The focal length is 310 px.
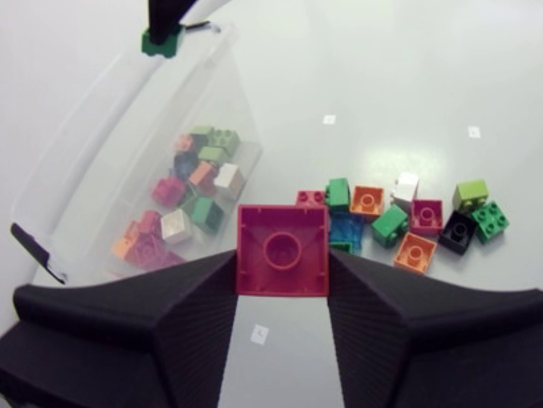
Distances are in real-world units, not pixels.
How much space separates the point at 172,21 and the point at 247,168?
0.225 meters

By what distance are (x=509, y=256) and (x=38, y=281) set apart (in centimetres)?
70.7

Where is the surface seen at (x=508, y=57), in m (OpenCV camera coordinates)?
(0.387, -0.228, 0.347)

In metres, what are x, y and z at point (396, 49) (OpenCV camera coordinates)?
(0.206, -0.251, 0.430)

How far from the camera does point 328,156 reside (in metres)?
0.369

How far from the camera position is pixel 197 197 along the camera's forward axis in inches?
11.61

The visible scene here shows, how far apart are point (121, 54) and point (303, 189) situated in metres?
0.297

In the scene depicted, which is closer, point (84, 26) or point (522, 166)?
point (522, 166)

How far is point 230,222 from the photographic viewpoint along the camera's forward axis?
367 millimetres

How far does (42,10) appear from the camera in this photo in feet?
1.214

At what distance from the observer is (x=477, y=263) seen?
249 mm

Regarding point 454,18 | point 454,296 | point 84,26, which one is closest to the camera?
point 454,296

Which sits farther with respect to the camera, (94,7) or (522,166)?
(94,7)

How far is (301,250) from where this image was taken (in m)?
0.107

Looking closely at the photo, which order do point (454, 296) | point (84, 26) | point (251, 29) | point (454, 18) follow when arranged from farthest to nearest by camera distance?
point (251, 29) > point (84, 26) > point (454, 18) > point (454, 296)

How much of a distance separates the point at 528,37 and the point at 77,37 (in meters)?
0.880

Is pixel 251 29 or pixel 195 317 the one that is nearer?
pixel 195 317

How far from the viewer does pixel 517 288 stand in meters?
0.220

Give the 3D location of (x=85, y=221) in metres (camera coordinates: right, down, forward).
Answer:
(-0.229, 0.026, 0.330)

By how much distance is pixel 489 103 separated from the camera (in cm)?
32.4

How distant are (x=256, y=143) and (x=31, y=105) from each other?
43.4 cm

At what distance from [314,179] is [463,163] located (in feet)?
0.592

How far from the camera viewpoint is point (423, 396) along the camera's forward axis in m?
0.037
